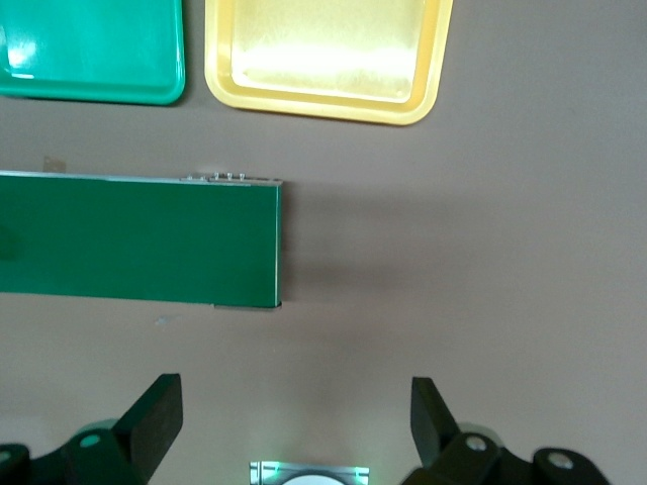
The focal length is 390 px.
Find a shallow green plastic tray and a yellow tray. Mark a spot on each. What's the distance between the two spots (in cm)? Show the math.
Shallow green plastic tray: pixel (115, 51), depth ≈ 46.3 cm
Yellow tray: pixel (349, 60), depth ≈ 45.9 cm
Offset across the image ≈ 27.9 cm
Depth offset = 46.3 - 45.9 = 0.4 cm
Distance = √(offset across the image² + depth offset²) = √(27.9² + 0.4²) = 27.9 cm
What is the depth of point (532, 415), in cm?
60.0
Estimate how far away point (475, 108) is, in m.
0.470
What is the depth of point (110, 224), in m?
0.455
